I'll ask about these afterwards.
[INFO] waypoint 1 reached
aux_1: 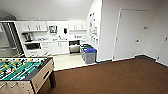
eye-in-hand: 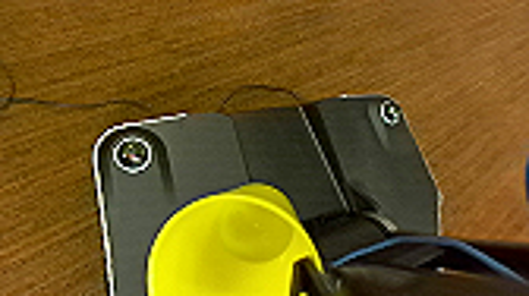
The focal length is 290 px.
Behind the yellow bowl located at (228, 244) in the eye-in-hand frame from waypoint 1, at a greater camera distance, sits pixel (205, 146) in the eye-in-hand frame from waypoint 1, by 30 cm.
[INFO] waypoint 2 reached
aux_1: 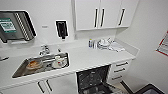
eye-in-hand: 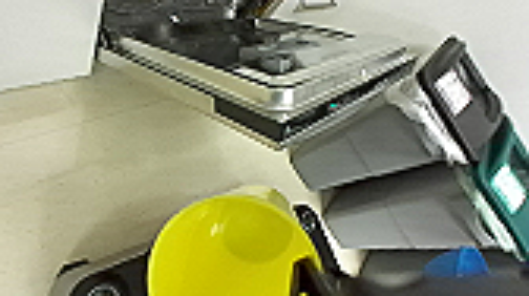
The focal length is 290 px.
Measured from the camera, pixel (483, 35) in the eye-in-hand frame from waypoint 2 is 105 cm away.
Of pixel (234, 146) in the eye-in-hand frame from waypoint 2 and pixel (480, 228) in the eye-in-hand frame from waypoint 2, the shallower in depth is pixel (480, 228) in the eye-in-hand frame from waypoint 2.
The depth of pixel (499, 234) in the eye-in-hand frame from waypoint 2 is 75 cm.
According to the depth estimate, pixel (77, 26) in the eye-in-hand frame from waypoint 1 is 75 cm from the camera.
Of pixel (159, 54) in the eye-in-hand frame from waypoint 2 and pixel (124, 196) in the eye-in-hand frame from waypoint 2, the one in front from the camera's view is pixel (159, 54) in the eye-in-hand frame from waypoint 2.
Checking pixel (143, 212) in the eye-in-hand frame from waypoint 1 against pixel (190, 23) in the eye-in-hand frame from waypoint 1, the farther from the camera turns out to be pixel (190, 23) in the eye-in-hand frame from waypoint 1.
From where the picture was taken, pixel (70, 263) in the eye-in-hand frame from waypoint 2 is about 73 cm away.
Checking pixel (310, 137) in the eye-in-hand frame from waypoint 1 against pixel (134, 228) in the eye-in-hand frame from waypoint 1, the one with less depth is pixel (134, 228) in the eye-in-hand frame from waypoint 1.
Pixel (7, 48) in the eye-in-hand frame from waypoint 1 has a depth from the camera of 65 cm.
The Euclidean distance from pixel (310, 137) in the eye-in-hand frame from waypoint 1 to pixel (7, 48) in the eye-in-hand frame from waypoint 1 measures 71 cm.
